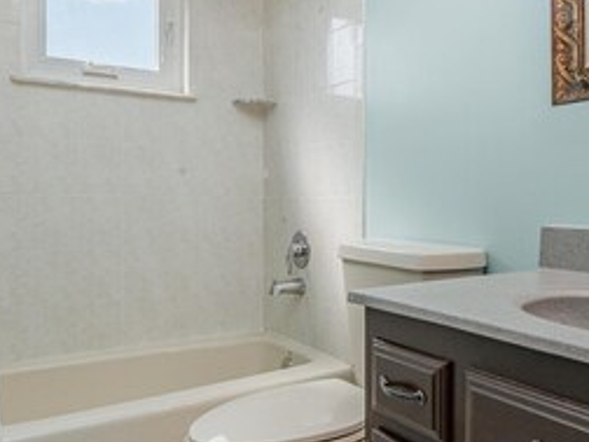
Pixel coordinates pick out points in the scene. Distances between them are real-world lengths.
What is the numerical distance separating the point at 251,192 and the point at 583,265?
1739 mm

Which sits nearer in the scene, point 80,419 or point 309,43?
point 80,419

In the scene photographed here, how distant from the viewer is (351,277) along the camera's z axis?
1.61 metres

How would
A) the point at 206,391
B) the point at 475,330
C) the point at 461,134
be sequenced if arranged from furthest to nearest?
the point at 206,391 → the point at 461,134 → the point at 475,330

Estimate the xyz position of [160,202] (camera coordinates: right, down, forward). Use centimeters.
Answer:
(-53, -8, 249)

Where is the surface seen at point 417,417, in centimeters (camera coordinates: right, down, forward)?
(20, 32, 89)

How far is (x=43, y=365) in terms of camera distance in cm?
227

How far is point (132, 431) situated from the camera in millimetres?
1699

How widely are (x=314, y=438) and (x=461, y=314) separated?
0.65 m

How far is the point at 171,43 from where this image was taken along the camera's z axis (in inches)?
98.5

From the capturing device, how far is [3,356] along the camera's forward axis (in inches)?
89.3

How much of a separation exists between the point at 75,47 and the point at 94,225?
69cm

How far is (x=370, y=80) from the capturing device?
1882 millimetres

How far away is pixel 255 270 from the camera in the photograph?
105 inches

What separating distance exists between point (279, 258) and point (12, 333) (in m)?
1.02

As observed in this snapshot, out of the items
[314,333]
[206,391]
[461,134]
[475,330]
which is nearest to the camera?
[475,330]

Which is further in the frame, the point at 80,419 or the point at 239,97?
the point at 239,97

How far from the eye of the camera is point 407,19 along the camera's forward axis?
168 centimetres

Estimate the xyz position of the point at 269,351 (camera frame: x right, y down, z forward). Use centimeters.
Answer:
(-8, 56, 249)

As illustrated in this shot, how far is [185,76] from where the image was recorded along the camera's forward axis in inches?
98.6

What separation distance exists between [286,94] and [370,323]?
1602mm

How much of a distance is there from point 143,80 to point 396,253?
1.51 metres

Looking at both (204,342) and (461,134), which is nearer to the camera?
(461,134)
